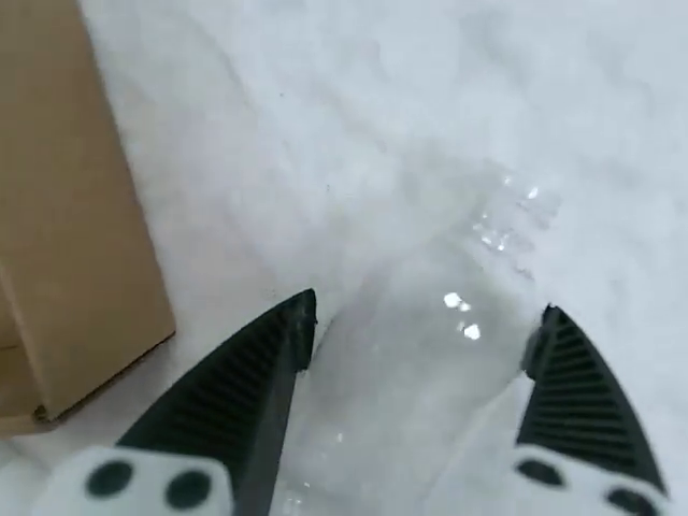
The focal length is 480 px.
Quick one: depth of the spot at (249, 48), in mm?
138 millimeters
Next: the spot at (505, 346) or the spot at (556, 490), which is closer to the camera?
The spot at (556, 490)
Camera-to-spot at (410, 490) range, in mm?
156 millimeters
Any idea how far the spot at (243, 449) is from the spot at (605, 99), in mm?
119 millimeters
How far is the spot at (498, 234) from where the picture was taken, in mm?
136 millimeters
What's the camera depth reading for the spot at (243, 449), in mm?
86 millimeters
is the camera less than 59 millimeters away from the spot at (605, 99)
No
